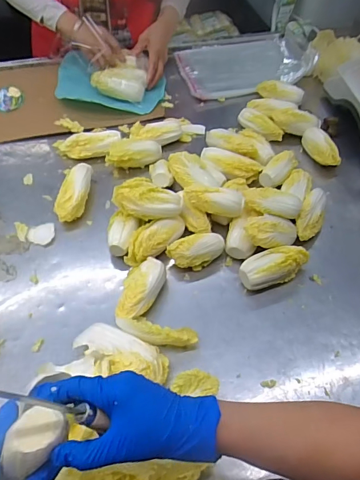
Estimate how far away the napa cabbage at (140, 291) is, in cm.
62.4
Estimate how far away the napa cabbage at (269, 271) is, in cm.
65.5
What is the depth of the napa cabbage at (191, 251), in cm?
67.1
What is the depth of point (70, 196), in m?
0.717
